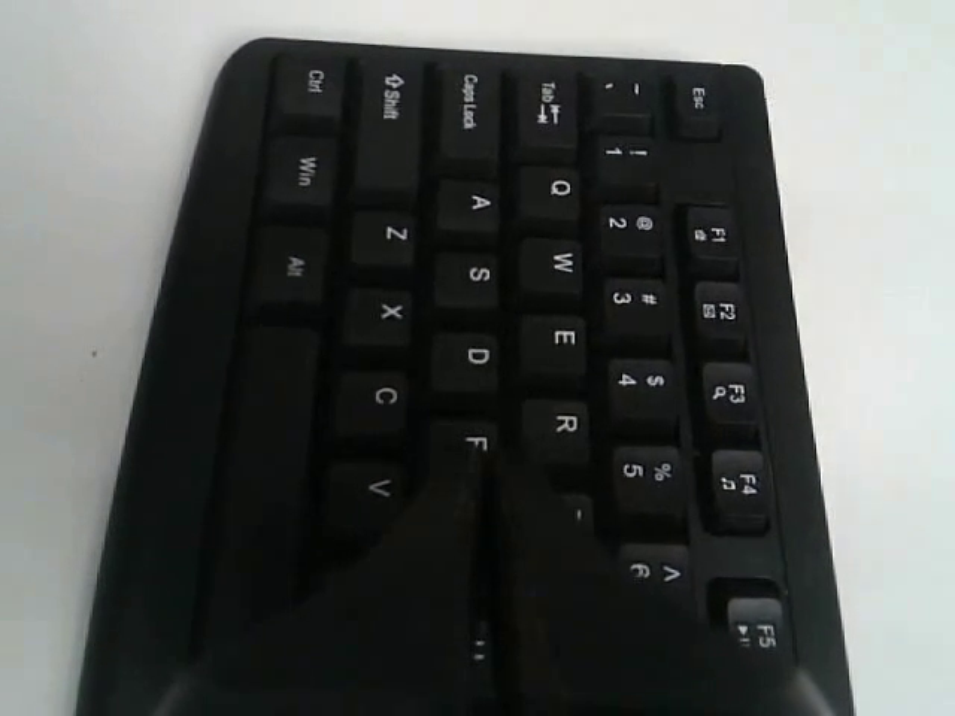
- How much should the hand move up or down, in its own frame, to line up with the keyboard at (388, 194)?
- up by 4.3 centimeters
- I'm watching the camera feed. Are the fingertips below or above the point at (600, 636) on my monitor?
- above
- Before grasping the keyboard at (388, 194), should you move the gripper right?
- no
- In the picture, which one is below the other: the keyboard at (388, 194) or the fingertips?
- the fingertips
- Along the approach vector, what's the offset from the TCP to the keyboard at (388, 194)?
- 6.8 centimeters
